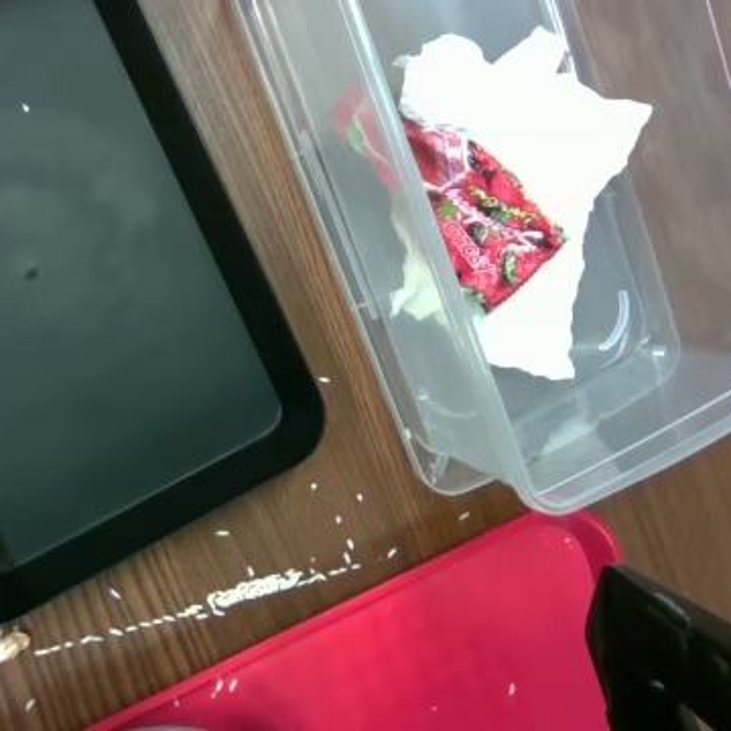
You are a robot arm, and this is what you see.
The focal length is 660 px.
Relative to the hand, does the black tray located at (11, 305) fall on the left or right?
left
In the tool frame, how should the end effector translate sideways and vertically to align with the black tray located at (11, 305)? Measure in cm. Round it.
left by 12 centimetres, down by 4 centimetres
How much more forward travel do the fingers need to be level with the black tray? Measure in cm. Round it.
roughly 22 centimetres
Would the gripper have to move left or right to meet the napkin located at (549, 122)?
right
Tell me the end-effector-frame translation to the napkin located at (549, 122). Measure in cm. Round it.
right by 14 centimetres, up by 4 centimetres, forward by 29 centimetres
